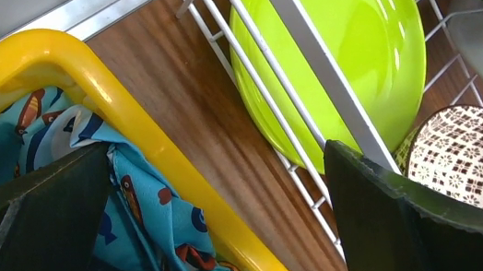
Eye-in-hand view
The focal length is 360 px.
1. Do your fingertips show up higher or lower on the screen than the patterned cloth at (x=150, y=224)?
Higher
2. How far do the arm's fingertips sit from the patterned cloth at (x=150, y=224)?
Approximately 3.9 centimetres
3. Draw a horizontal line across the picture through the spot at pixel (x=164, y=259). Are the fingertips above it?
Yes
